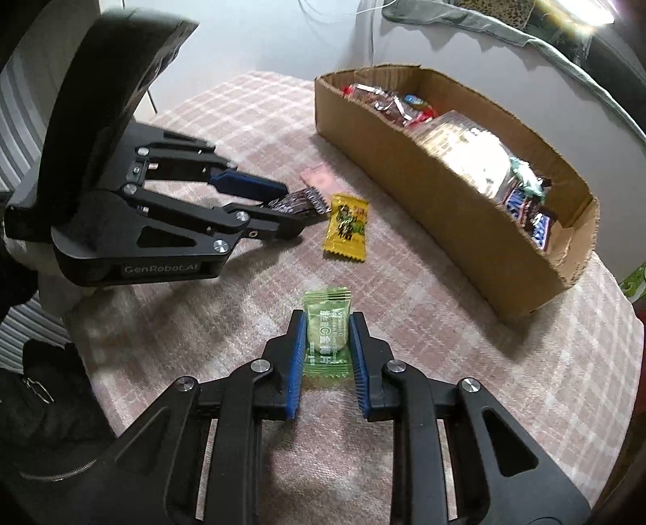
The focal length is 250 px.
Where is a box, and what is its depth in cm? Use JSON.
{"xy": [499, 257], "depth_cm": 11.6}
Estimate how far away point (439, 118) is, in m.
0.175
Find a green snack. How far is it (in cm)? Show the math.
Position in the image: (326, 307)
Endpoints: (327, 288), (327, 376)
Apparent size = 376 − 288 = 88 px
True size ≈ 4.5 cm
Distance from the camera = focal length × true size / apparent size = 250 × 4.5 / 88 = 12.8 cm
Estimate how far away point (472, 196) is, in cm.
11.3
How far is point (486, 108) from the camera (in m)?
0.197
